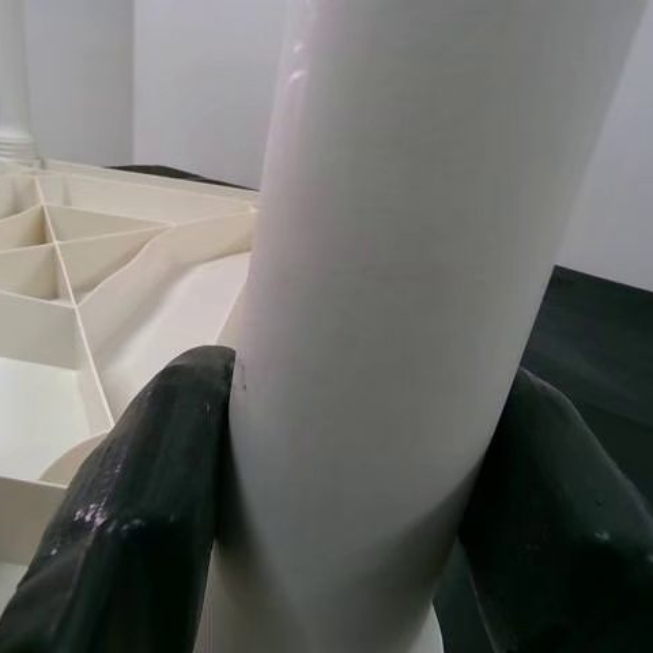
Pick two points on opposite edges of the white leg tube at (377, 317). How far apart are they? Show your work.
Actual size ≈ 3.2 cm
Edges: (246, 294), (524, 343)
Size in pixels = √((524 - 246)² + (343 - 294)²) = 282 px
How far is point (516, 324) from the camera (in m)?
0.06
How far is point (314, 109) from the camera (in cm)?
5.5
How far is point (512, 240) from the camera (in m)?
0.06
